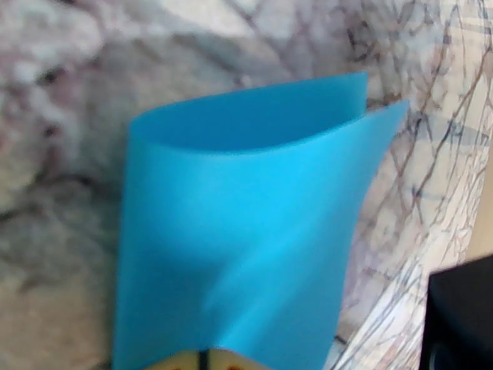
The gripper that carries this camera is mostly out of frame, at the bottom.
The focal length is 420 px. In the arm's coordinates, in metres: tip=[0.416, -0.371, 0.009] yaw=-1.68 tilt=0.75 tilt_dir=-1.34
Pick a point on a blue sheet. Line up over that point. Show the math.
Blue sheet: at (243, 190)
Going straight down, the gripper lands at: (179, 352)
Gap right in the image ≈ 0.012 m
Gap up in the image ≈ 0.040 m
Image right, in the arm's axes = (cos(yaw), sin(yaw)) = (cos(-1.68), sin(-1.68)) = (-0.109, -0.994)
Image up, in the arm's axes = (-sin(yaw), cos(yaw)) = (0.994, -0.109)
Move = gap right × image right + gap up × image up = 0.012 × (-0.109, -0.994) + 0.040 × (0.994, -0.109) = (0.038, -0.016) m
New position = tip + move = (0.416, -0.371) + (0.038, -0.016) = (0.454, -0.387) m
Distance to move = √(0.038² + (-0.016)²) = 0.041 m
Already lined up (within 0.02 m)? 0.041 ≥ 0.02, so no
